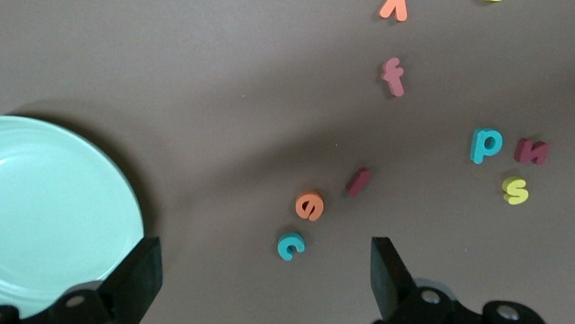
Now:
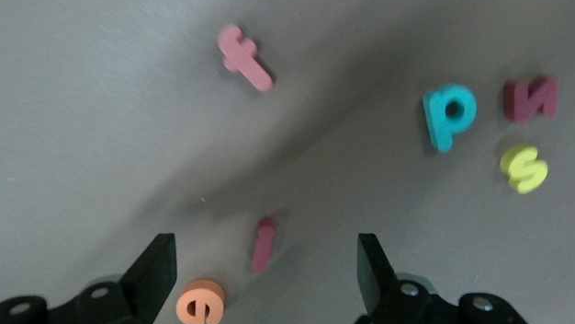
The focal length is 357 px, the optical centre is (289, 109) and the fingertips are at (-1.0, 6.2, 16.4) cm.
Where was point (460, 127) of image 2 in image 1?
[489, 153]
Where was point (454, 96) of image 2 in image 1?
[491, 135]
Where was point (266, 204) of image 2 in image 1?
[368, 159]
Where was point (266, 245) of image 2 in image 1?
[361, 183]
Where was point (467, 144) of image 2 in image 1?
[489, 165]
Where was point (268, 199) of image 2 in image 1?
[371, 157]
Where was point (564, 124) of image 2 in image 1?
[545, 173]
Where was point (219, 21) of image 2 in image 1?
[388, 53]
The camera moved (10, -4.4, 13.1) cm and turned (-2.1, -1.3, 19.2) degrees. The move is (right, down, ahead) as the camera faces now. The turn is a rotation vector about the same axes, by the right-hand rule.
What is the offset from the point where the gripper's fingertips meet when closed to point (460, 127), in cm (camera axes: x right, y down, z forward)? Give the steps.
Match in image 1: (489, 153)
Lens distortion: small
Without the rotation = (489, 153) rotated by (2.1, 1.3, -19.2) degrees = (501, 70)
Shift in y = 70 − 127 = -57 px
Pixels from centre = 70 − 109 = -39 px
Depth = (focal length × move down − pixels from centre × move ahead) ÷ shift = (357 × (-4.4) − (-39) × 13.1) ÷ (-57) = (-1570.8 − (-510.9)) ÷ (-57) = -1059.9 ÷ (-57) = 18.6 cm
Right of the camera = (x − centre x) × depth ÷ focal length = (460 − 289) × 18.6 ÷ 357 = 8.9 cm
Down from the camera = (y − centre y) × depth ÷ focal length = (127 − 109) × 18.6 ÷ 357 = 0.9 cm
From the fingertips = (right, down, depth) − fingertips = (8.9, 0.9, 18.6) − (-1.0, 6.2, 16.4) = (9.9, -5.3, 2.2) cm
Between the fingers? no
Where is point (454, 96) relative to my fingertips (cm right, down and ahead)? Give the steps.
Match in image 1: (491, 135)
Lens distortion: small
Without the rotation = (491, 135) rotated by (2.1, 1.3, -19.2) degrees = (497, 52)
Shift in y = 52 − 96 = -44 px
Pixels from centre = 52 − 109 = -57 px
Depth = (focal length × move down − pixels from centre × move ahead) ÷ shift = (357 × (-4.4) − (-57) × 13.1) ÷ (-44) = (-1570.8 − (-746.7)) ÷ (-44) = -824.1 ÷ (-44) = 18.7 cm
Right of the camera = (x − centre x) × depth ÷ focal length = (454 − 289) × 18.7 ÷ 357 = 8.6 cm
Down from the camera = (y − centre y) × depth ÷ focal length = (96 − 109) × 18.7 ÷ 357 = -0.7 cm
From the fingertips = (right, down, depth) − fingertips = (8.6, -0.7, 18.7) − (-1.0, 6.2, 16.4) = (9.6, -6.9, 2.3) cm
Between the fingers? no
